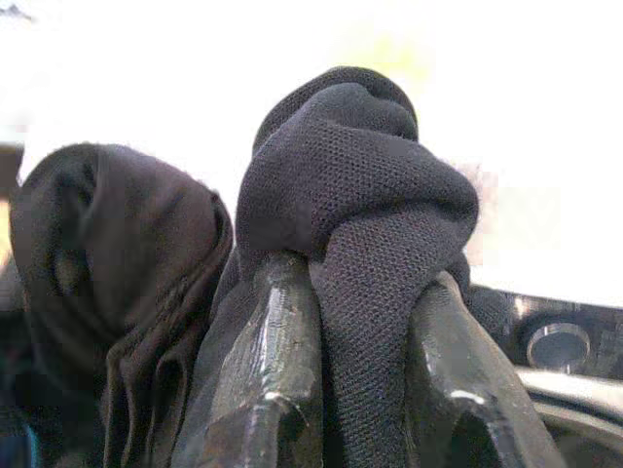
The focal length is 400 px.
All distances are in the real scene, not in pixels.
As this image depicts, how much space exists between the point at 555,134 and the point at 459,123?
48 millimetres

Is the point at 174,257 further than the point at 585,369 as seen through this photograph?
No

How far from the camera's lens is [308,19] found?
18.0 cm

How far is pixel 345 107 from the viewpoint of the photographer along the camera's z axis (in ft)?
0.269

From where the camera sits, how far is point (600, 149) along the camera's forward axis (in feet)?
0.657

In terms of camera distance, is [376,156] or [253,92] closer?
[376,156]

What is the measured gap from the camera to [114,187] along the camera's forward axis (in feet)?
0.396

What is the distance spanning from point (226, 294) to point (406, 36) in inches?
5.77

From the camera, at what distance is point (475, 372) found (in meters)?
0.053

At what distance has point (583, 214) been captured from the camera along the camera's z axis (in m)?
0.224

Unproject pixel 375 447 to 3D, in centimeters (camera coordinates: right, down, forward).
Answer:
(0.9, 3.4, 6.2)

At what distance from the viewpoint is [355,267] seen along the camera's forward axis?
0.068m

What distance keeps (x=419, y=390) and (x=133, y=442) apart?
0.102 m

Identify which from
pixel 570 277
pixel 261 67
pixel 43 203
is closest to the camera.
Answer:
pixel 43 203

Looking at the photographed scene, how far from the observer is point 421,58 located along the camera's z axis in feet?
0.607

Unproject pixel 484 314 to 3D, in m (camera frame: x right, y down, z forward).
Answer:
(0.042, 0.020, 0.098)

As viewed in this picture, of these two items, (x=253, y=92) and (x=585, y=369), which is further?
(x=585, y=369)

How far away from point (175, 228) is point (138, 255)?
0.015m

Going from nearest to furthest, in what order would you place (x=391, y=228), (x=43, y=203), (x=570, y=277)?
1. (x=391, y=228)
2. (x=43, y=203)
3. (x=570, y=277)

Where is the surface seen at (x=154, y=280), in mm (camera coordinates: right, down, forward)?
(-52, 15, 127)

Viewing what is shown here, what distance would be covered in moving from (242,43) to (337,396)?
0.573 ft

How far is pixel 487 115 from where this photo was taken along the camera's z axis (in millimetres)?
199
